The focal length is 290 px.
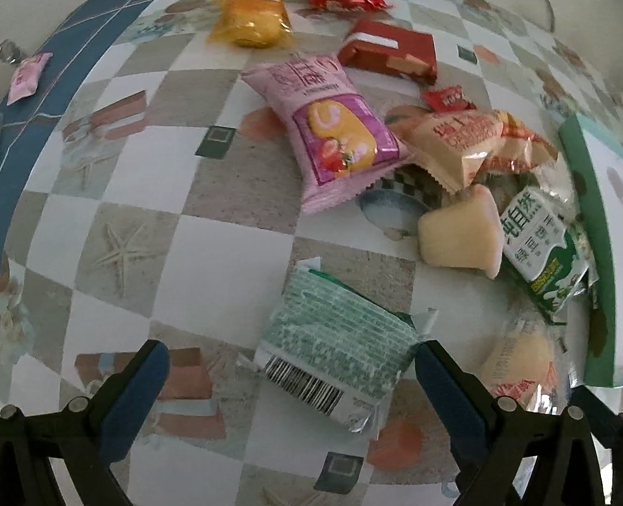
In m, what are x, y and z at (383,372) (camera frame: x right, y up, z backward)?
(0.029, -0.047, -0.105)

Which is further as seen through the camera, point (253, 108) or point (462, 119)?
point (253, 108)

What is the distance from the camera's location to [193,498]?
10.6 cm

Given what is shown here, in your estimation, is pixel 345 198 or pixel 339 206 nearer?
pixel 345 198

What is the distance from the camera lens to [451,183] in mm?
126

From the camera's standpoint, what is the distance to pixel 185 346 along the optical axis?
131mm

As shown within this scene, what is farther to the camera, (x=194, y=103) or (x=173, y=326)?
(x=194, y=103)

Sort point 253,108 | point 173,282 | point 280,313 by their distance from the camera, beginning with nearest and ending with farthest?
1. point 280,313
2. point 173,282
3. point 253,108

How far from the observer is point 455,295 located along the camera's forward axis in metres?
0.141

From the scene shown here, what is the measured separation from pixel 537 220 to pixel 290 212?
0.136 metres

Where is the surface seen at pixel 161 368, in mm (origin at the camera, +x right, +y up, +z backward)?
(-55, -43, -90)

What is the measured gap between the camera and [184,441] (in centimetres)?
11.6

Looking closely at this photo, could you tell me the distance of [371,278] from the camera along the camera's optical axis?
0.467 feet

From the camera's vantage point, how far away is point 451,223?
0.400 feet

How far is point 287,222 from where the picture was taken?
0.488ft

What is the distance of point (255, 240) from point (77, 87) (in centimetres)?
26.1

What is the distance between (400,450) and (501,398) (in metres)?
0.078

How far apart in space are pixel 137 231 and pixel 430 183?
173mm

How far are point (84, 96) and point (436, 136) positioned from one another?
0.953 ft

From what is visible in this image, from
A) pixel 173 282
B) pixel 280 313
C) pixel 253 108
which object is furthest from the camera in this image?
pixel 253 108

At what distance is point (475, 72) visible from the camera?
0.189 m

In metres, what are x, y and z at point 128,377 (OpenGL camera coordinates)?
(-0.056, -0.038, -0.070)

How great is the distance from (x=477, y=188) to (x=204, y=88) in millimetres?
185
